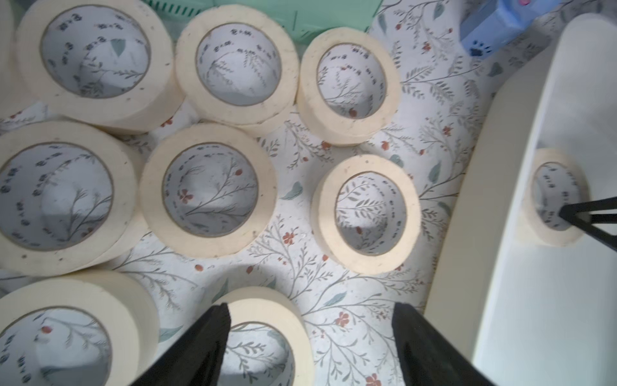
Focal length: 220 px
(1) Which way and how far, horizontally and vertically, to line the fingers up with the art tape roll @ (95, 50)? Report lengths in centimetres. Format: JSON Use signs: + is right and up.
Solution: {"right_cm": -21.2, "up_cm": 10.9}
